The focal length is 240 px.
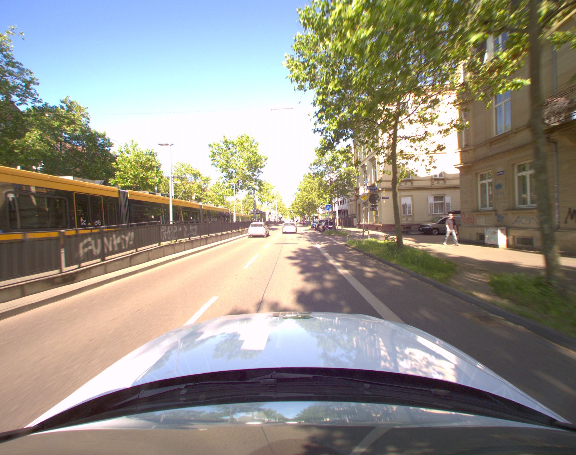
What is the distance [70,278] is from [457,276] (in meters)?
9.48

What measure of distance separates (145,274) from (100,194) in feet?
23.2

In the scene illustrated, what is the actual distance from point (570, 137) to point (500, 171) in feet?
11.2

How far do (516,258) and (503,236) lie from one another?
2921 millimetres

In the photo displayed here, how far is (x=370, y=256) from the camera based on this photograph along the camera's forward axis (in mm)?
10117

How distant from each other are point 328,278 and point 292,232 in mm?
23364

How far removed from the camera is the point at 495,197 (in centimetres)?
1134

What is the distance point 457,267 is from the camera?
7431 mm

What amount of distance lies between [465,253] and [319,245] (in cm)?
732

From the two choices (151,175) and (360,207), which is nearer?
(151,175)

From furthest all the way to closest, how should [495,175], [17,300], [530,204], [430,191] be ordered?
1. [430,191]
2. [495,175]
3. [530,204]
4. [17,300]

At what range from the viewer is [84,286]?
549cm

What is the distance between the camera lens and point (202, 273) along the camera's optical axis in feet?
23.7

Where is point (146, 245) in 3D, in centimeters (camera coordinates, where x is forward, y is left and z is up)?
(878, 510, -65)

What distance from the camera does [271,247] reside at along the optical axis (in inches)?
547

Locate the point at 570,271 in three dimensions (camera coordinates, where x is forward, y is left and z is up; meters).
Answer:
(6.24, -7.29, -1.13)

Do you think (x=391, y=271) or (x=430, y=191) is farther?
(x=430, y=191)

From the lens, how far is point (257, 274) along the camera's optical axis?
705 centimetres

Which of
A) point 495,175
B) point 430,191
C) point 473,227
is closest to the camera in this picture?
point 495,175

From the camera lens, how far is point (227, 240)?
17318 millimetres

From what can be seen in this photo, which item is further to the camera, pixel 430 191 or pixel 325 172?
pixel 430 191

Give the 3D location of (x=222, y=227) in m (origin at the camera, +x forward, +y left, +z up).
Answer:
(18.48, 4.97, 0.00)

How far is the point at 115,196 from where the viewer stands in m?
12.5
